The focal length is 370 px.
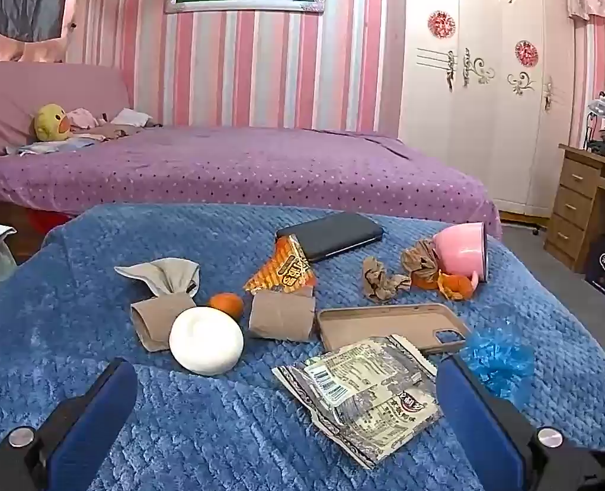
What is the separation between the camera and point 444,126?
2.426m

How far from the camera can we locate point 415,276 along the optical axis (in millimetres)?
433

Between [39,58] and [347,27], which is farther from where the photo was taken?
[347,27]

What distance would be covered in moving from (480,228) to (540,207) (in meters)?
2.853

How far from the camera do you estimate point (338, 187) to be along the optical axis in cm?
114.7

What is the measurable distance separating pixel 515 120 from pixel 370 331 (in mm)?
2812

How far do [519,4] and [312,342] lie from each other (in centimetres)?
315.9

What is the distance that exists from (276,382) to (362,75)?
10.072 feet

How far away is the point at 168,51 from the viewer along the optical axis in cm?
270.8

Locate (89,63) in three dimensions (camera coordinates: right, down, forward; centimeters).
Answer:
(-164.8, -146.5, 227.3)

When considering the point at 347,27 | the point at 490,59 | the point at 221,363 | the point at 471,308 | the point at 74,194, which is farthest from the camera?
the point at 347,27

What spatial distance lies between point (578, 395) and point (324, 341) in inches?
10.06

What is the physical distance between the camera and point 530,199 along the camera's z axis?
260.5cm

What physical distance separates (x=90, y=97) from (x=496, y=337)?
2832 millimetres

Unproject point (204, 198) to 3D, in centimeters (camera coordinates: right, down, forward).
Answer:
(-31.5, -15.3, 114.7)

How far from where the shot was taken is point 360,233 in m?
0.540

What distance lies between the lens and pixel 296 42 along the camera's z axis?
2.737m

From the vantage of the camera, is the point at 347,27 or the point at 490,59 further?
the point at 347,27

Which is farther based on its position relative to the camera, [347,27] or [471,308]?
[347,27]

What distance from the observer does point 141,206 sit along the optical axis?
0.599 metres

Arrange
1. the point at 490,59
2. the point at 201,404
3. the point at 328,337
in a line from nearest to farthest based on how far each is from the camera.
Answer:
the point at 201,404 < the point at 328,337 < the point at 490,59

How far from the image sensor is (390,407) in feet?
0.776

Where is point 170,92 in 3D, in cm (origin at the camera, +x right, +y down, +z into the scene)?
(-113.3, -134.5, 285.6)
